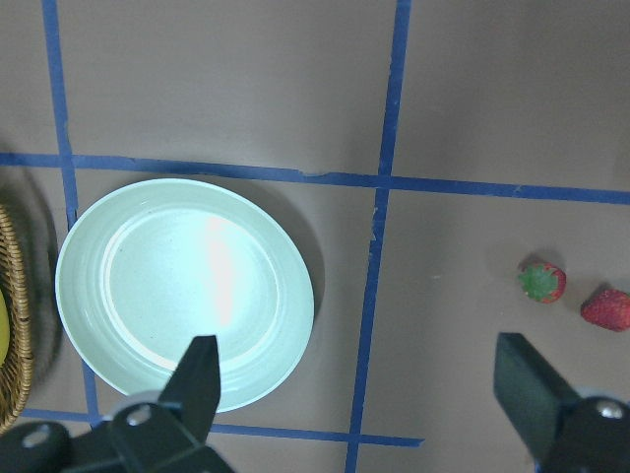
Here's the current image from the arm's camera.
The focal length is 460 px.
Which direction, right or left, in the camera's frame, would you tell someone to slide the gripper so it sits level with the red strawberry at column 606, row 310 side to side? right
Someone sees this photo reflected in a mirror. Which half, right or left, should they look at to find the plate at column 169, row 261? right
